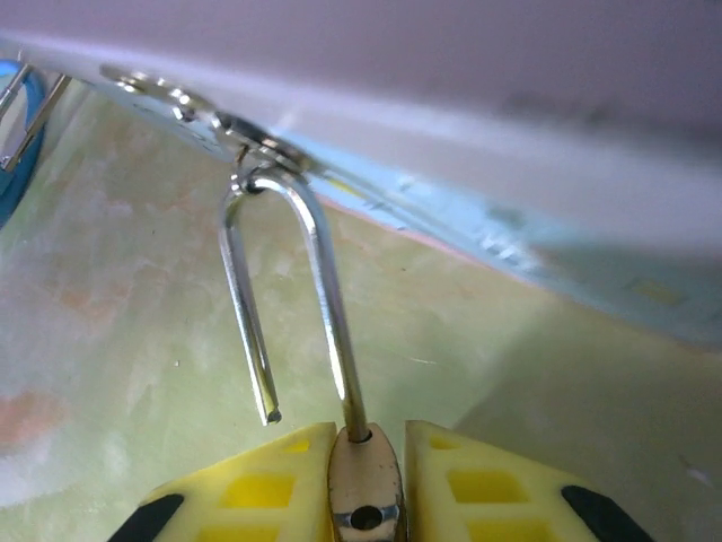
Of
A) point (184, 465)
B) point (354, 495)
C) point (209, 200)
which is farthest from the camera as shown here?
point (209, 200)

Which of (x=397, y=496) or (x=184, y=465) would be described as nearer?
(x=397, y=496)

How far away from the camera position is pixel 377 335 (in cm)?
10.9

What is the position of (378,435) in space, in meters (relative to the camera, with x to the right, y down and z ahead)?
(0.003, 0.032, 0.085)

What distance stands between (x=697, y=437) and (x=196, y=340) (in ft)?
0.423

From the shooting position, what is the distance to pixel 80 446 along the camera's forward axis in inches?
6.20

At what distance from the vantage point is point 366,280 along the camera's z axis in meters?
0.114

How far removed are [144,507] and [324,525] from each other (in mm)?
26

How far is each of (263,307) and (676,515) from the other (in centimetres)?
10.4

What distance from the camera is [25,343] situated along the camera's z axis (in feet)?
0.640

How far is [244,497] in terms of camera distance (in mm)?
72

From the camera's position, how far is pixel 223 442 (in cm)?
12.5

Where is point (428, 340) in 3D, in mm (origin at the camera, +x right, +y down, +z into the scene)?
(15, 16, 102)

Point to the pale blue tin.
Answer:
[531, 243]

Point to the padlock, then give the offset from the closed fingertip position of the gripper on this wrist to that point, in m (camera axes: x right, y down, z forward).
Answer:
(364, 491), offset (-0.002, 0.001, -0.018)

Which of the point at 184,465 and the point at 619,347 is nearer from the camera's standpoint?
the point at 619,347

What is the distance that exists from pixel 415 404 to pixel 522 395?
2.4cm

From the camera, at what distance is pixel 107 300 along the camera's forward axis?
171 millimetres

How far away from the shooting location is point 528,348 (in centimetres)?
9.1

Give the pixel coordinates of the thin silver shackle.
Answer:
(324, 276)

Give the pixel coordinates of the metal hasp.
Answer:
[251, 142]
